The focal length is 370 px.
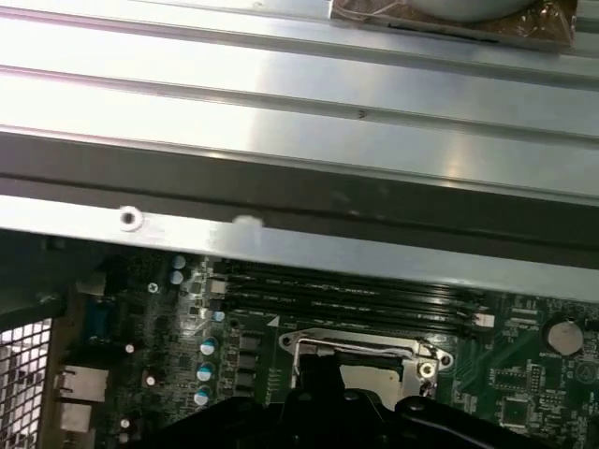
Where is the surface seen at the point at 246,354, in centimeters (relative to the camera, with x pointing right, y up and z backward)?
(-2.9, -7.2, -21.2)

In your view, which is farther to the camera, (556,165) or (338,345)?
(556,165)

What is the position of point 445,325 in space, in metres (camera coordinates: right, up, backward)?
(0.086, -0.056, -0.216)

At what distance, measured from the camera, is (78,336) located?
20.1cm

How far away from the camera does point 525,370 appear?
217 mm

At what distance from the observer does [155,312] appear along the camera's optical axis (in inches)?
8.57

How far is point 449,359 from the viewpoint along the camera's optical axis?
0.710ft

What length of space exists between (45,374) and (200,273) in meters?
0.089

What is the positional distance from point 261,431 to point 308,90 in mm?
209

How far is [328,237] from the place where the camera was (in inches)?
2.77

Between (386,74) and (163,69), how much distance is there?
5.81 inches

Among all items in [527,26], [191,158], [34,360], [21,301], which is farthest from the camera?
[527,26]

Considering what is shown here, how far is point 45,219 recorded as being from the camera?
0.231 ft

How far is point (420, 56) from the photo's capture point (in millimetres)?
245

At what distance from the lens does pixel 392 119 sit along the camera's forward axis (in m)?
0.246

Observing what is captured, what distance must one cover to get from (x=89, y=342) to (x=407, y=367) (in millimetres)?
181

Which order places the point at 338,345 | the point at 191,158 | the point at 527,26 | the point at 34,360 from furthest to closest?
1. the point at 527,26
2. the point at 338,345
3. the point at 34,360
4. the point at 191,158

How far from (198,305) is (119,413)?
79mm

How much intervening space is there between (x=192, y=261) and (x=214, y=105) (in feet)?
0.343

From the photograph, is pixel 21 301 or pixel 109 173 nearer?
pixel 109 173

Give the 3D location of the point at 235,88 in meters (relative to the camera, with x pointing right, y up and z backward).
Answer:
(-0.041, 0.093, -0.245)

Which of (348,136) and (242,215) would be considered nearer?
(242,215)

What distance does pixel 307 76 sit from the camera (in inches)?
9.66
